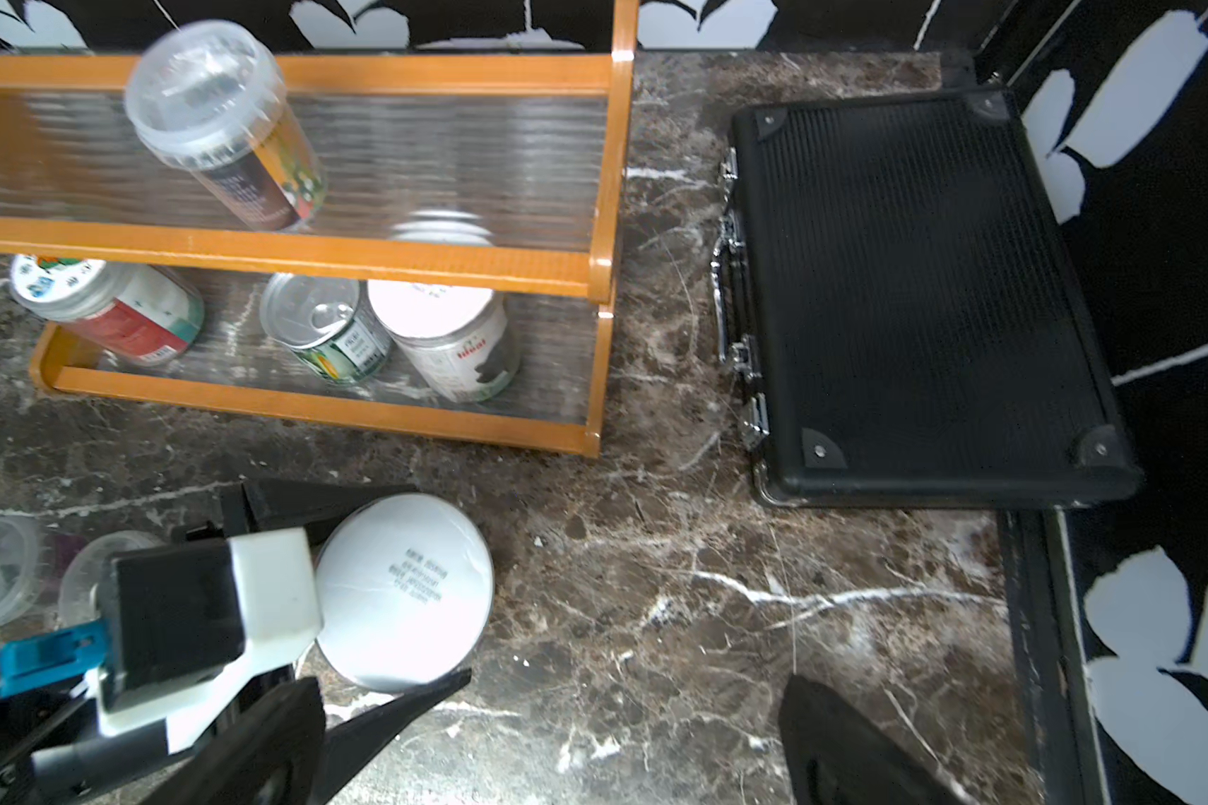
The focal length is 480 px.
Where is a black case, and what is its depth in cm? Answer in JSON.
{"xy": [911, 345], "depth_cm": 30.9}
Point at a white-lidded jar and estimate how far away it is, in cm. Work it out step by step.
Position in the image: (205, 98)
Edges: (193, 172), (282, 75)
Apparent span = √((282 − 193)² + (172 − 75)²) = 132 px
Physical span ≈ 5.8 cm
Depth = focal length × physical span / apparent span = 480 × 5.8 / 132 = 21.1 cm
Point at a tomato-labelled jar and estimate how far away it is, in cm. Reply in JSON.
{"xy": [124, 304], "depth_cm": 36.1}
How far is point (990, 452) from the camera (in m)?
0.286
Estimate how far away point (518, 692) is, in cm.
33.0
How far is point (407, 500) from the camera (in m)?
0.236
